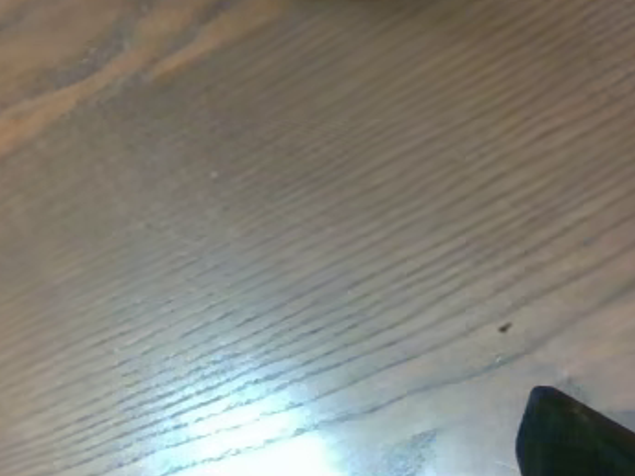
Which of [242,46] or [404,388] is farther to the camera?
[404,388]

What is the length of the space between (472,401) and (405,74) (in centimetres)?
13.5

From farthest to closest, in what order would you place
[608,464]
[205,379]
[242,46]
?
[205,379], [242,46], [608,464]

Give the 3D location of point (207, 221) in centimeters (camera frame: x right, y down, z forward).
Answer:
(-4.6, -0.7, 24.5)

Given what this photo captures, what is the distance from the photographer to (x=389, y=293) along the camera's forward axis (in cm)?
25.0

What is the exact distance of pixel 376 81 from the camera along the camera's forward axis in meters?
0.237

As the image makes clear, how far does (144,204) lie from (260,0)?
3.74 inches

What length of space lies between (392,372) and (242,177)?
0.101 metres

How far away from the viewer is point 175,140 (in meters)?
0.239

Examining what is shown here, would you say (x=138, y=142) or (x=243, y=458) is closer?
(x=138, y=142)

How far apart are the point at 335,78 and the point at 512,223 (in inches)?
3.52

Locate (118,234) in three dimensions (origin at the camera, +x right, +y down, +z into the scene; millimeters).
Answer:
(-85, -1, 245)

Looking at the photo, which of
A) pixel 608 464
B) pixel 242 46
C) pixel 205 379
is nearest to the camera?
pixel 608 464

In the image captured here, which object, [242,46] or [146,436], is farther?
[146,436]

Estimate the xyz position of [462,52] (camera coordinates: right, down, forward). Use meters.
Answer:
(0.055, -0.071, 0.236)

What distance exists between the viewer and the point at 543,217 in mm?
247

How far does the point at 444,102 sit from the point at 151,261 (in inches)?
5.29

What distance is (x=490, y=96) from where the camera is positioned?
0.785 feet

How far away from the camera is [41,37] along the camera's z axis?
0.231 meters

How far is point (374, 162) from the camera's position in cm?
24.2

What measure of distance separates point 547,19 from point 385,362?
0.147m

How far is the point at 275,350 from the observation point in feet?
0.832

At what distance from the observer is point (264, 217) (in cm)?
24.5
